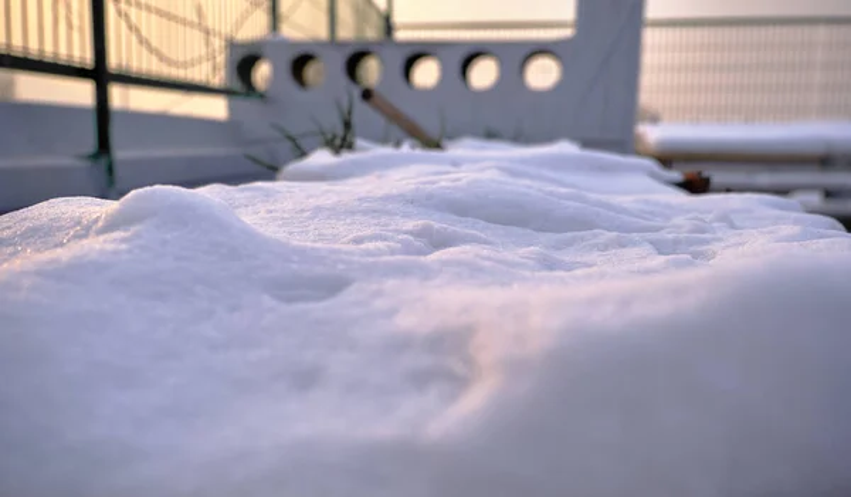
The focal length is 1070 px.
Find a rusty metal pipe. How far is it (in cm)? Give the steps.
Position in the image: (399, 118)
Endpoints: (362, 91), (441, 148)
Size in the image = sqrt((441 - 362)^2 + (148 - 91)^2) = 97 px
Actual size ≈ 25.0 cm
Distance = focal length * actual size / size in the image = 1070 * 25.0 / 97 = 275.8 cm
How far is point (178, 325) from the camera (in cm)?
128.9
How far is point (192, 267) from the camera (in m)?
1.337
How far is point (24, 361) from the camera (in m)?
1.251
